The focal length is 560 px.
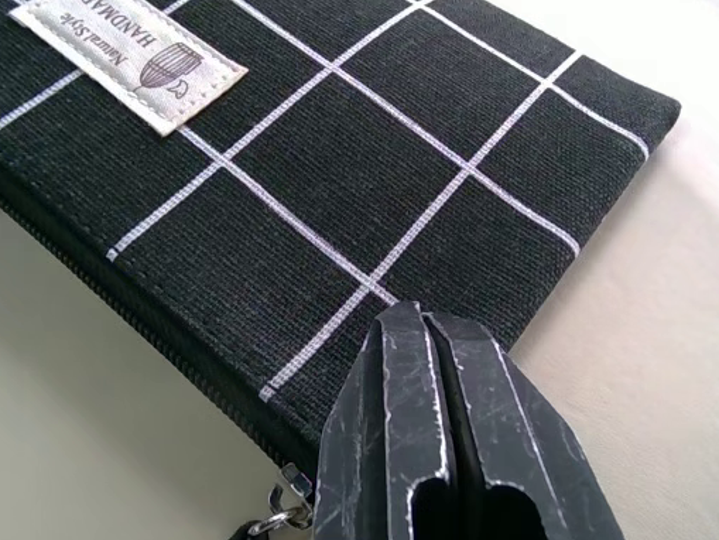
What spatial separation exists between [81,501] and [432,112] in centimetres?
10.8

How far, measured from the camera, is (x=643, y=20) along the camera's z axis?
0.169 m

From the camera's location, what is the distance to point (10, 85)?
0.121 meters

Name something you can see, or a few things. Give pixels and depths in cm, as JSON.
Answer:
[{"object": "small white label", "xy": [126, 50], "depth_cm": 12.8}]

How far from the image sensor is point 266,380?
9.5 cm

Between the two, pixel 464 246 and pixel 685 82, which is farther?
pixel 685 82

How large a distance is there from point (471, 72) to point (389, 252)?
54 millimetres

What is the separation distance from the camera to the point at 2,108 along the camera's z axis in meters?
0.119

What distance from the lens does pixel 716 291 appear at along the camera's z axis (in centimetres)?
12.7

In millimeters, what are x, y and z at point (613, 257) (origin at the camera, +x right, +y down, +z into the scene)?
(60, -3, 130)

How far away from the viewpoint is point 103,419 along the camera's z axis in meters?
0.113

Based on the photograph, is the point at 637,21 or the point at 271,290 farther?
the point at 637,21

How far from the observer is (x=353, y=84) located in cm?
12.9

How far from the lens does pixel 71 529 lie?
0.340ft

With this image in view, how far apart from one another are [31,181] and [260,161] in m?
0.044

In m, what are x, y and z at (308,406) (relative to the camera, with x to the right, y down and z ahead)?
(-0.008, 0.023, 0.094)

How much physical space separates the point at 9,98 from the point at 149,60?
30 millimetres
